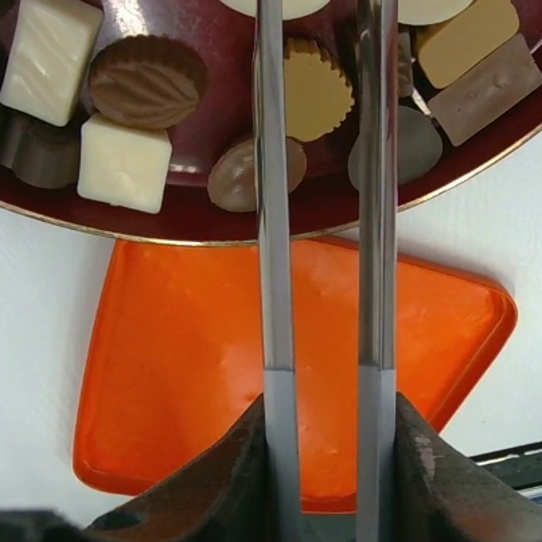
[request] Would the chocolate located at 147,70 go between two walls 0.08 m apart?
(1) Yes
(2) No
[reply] 1
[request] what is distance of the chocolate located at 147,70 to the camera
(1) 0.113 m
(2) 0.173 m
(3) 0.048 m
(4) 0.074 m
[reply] 2
